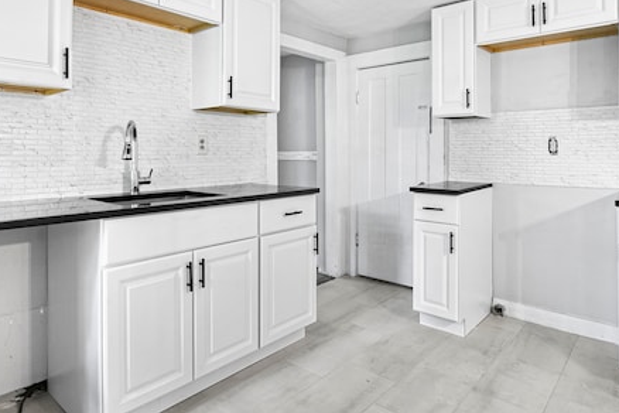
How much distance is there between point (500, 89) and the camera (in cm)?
309

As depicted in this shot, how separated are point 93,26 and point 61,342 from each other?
1620 mm

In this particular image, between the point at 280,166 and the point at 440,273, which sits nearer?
the point at 440,273

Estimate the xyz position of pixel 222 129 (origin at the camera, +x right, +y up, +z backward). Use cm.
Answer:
(-61, 55, -296)

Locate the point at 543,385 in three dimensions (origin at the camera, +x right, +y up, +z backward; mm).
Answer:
(1226, -927, -2270)

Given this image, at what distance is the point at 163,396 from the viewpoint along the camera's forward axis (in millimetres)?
2079

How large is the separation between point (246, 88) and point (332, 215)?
184 centimetres

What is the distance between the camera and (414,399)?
7.09 feet

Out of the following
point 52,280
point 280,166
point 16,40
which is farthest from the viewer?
point 280,166

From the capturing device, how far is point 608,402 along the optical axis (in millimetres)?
2114

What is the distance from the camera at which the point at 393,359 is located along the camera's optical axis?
257 cm

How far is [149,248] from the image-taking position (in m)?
1.90

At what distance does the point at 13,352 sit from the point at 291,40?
2.79 meters

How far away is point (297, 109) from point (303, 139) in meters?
0.32

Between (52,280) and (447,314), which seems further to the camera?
(447,314)

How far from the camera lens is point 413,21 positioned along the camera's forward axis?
3448 mm

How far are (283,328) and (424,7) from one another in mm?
2521

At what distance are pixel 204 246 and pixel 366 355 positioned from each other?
121 cm

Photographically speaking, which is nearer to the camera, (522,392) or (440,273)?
(522,392)

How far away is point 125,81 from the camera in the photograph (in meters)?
2.41

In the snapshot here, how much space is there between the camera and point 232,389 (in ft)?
7.43

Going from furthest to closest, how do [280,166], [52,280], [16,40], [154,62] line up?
[280,166] → [154,62] → [52,280] → [16,40]

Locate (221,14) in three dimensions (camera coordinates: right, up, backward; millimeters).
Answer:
(-534, 1165, -2504)
